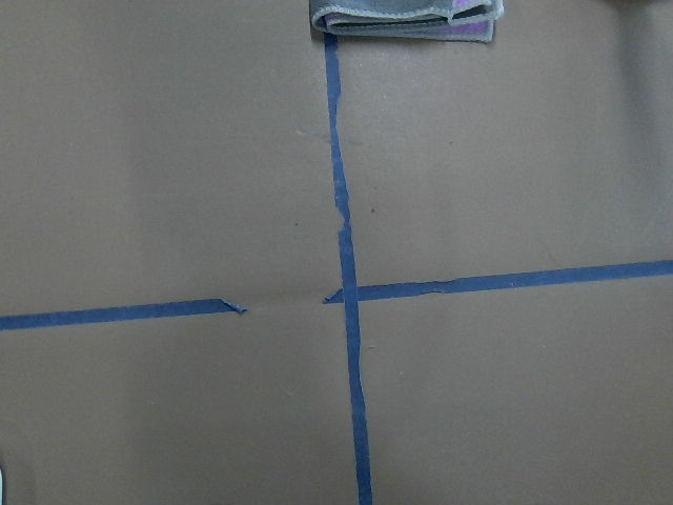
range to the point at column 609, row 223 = 34 cm
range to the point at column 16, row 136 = 35 cm
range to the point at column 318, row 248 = 34 cm
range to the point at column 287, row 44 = 35 cm
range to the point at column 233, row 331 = 34 cm
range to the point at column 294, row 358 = 34 cm
